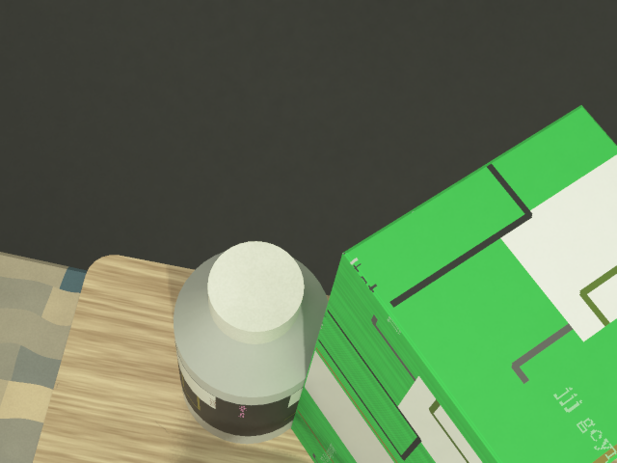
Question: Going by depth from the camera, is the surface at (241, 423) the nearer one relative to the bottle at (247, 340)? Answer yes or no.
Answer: no

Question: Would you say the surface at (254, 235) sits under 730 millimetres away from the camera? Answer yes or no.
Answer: no

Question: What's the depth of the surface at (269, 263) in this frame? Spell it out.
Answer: three hundred nineteen millimetres

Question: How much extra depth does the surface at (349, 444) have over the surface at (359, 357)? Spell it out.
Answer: sixty-three millimetres

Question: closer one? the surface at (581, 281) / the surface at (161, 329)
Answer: the surface at (581, 281)

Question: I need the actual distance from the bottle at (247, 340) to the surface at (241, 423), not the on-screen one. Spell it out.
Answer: sixty-five millimetres

